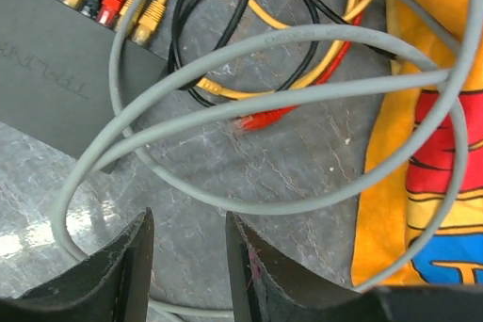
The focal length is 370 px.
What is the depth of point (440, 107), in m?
0.167
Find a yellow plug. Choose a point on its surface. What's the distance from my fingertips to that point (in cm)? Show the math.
Where the fingertips would meet: pixel (189, 221), depth ≈ 14.9 cm
Yellow plug: pixel (149, 23), depth ≈ 28.6 cm
Forward = object depth − fingertip depth = 28.6 − 14.9 = 13.7 cm
Right of the fingertips ≈ -3.3 cm
Down from the fingertips ≈ -13.6 cm
Straight-line distance = √(forward² + right² + down²) = √(13.7² + (-3.3)² + (-13.6)²) = 19.6 cm
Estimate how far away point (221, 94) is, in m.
0.307
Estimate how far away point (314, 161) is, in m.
0.334
